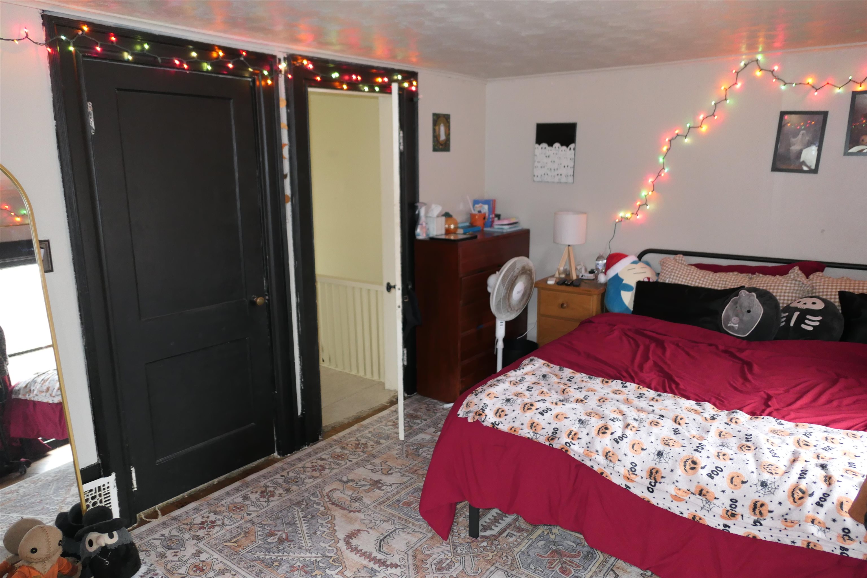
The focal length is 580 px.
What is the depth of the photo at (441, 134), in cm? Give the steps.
Edges: (441, 113), (441, 151)
True size ~ 26.7 cm
Size in pixels = 151 - 113 = 38 px
Distance = focal length * true size / size in pixels = 580 * 26.7 / 38 = 407.5 cm
